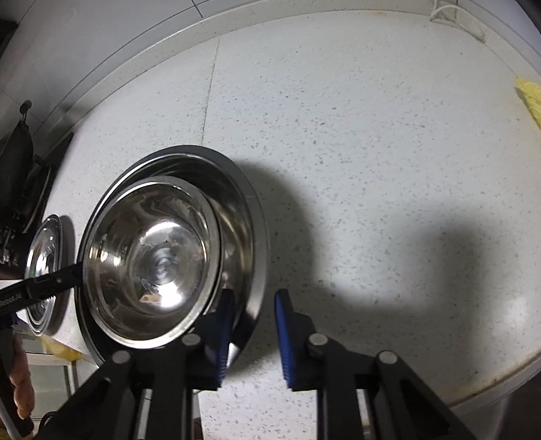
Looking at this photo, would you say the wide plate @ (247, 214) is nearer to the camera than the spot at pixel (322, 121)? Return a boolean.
True

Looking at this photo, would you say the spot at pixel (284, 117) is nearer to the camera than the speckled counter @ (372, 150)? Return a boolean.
False

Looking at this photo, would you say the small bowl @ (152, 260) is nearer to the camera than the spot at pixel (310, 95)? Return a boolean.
True

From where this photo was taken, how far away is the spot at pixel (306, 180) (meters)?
About 0.178 m.

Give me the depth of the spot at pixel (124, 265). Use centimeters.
I'd estimate 15.6 cm.

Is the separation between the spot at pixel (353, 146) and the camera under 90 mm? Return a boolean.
False

